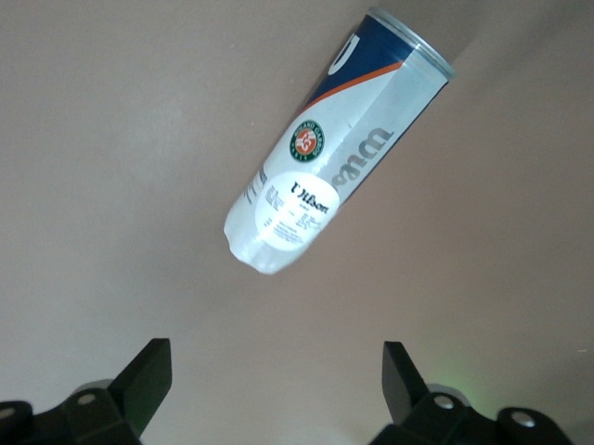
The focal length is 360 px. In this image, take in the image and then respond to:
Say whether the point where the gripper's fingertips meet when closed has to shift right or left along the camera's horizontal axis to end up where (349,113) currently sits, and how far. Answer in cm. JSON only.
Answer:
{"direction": "right", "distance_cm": 4.4}

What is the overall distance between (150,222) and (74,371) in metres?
0.290

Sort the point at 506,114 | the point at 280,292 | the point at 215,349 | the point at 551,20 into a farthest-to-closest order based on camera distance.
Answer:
the point at 215,349
the point at 280,292
the point at 506,114
the point at 551,20

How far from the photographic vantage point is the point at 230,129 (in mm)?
317

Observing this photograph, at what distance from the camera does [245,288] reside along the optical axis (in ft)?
1.360

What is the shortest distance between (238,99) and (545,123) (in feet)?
0.877

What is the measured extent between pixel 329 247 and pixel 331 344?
0.153 meters

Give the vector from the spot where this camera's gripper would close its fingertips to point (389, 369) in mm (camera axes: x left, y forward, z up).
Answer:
(-45, -24, 6)

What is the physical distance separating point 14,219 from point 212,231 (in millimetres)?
203

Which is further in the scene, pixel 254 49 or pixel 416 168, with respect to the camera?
pixel 416 168

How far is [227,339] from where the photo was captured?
1.510ft

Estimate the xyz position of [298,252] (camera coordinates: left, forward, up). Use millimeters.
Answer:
(1, 309, -22)

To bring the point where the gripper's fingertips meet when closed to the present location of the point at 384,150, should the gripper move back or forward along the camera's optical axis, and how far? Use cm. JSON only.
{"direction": "forward", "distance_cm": 9.6}

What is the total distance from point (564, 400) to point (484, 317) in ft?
0.779

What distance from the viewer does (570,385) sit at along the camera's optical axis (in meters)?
0.506

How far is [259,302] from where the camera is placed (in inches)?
16.77

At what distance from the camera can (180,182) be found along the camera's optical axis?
0.344m

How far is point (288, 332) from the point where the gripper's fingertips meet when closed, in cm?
29.7

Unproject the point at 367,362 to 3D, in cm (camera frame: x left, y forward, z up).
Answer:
(-9.0, 48.1, -18.2)

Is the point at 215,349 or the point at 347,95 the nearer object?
the point at 347,95

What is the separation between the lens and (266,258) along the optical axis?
30.2 cm

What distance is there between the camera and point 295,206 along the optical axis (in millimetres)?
275

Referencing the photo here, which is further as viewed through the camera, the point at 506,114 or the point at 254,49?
the point at 506,114

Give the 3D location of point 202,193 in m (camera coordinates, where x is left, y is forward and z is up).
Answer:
(0.095, 0.350, 0.032)

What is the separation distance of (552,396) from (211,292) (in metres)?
0.511

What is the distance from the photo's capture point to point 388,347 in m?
0.143

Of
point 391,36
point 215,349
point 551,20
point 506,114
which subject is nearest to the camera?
point 391,36
